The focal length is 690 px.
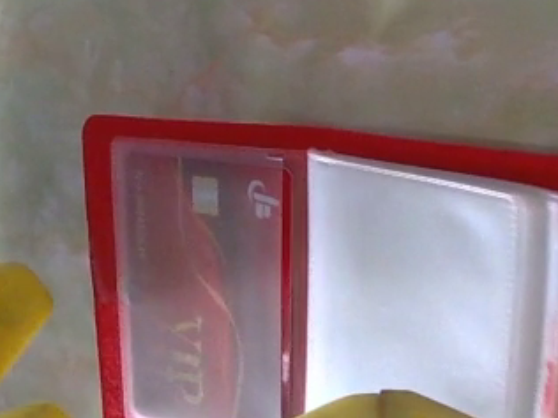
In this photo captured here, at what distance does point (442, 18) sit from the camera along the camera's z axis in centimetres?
15.6

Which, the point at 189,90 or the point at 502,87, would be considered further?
the point at 189,90

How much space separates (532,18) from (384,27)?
0.129 ft

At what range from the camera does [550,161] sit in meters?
0.14

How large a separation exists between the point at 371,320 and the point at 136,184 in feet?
0.32

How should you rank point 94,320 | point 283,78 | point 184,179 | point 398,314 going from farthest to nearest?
point 94,320 > point 184,179 > point 283,78 > point 398,314

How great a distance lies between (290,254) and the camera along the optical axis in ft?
0.64

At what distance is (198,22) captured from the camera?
0.21 meters

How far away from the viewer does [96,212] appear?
0.26 m

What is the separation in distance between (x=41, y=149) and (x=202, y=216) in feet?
0.35

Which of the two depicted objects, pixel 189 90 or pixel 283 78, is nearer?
pixel 283 78

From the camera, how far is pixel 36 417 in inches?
4.47

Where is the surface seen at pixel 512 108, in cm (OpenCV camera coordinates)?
(5.2, -2.2, 14.8)

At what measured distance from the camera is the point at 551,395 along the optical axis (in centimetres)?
15.1

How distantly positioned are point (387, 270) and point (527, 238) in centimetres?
3.7

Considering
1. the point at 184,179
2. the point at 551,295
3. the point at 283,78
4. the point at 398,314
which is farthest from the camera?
the point at 184,179

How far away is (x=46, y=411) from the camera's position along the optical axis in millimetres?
115

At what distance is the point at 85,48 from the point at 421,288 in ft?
0.53

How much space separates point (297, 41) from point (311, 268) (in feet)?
0.20

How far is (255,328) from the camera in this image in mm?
210

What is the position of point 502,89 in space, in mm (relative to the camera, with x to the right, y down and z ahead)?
(50, -27, 149)

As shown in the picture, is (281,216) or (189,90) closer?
(281,216)

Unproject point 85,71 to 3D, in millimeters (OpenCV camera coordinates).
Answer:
(-70, -51, 261)
